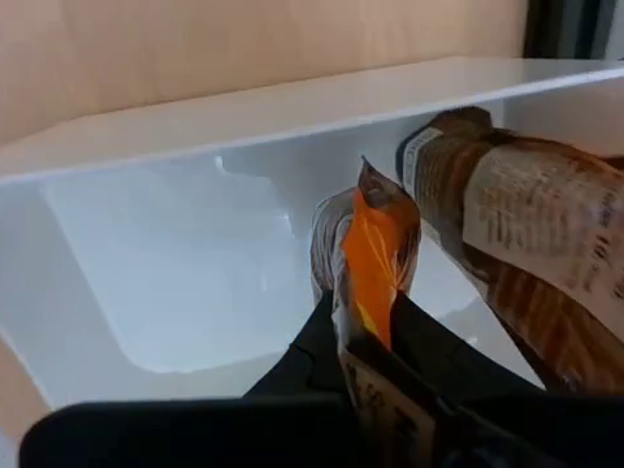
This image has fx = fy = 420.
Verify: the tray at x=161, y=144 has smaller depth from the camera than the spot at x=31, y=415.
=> Yes.
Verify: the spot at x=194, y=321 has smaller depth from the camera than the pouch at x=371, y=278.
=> No.
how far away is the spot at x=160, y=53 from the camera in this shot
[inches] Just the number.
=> 5.6
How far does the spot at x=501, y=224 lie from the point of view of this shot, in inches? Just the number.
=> 4.5
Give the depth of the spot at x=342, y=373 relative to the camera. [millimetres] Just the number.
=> 65
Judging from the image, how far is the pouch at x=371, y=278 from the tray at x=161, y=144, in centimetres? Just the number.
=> 4.9
